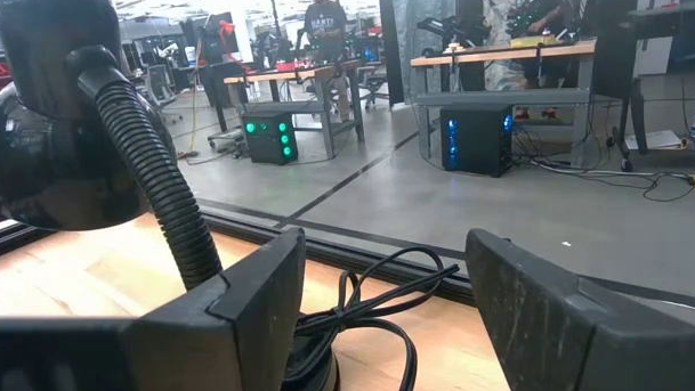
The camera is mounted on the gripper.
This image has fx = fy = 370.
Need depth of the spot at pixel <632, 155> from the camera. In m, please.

~2.341 metres

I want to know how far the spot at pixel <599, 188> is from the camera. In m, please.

~2.040 metres

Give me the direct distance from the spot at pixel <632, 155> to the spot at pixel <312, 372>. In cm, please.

~281.8 centimetres

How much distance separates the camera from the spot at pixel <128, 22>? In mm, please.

~3510 millimetres

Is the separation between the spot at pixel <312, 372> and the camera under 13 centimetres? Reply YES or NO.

NO

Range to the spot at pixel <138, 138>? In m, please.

~0.187 metres

